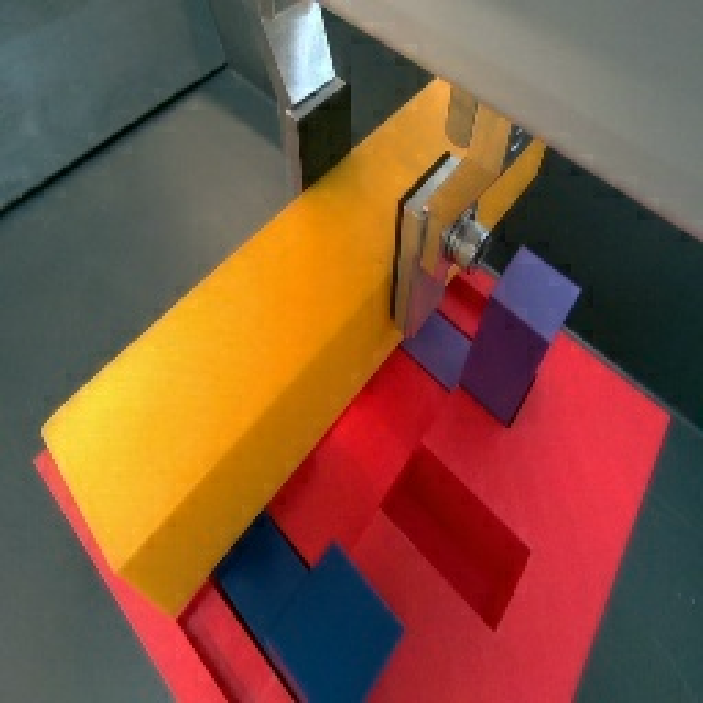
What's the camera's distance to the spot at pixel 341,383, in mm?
approx. 128 mm
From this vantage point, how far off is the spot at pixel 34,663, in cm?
approx. 21.4 cm
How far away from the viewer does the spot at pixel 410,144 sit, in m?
approx. 0.147 m
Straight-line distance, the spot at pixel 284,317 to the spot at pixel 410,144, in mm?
approx. 69 mm
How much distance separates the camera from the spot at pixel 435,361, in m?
approx. 0.246 m
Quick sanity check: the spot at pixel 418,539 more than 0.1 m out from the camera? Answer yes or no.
yes
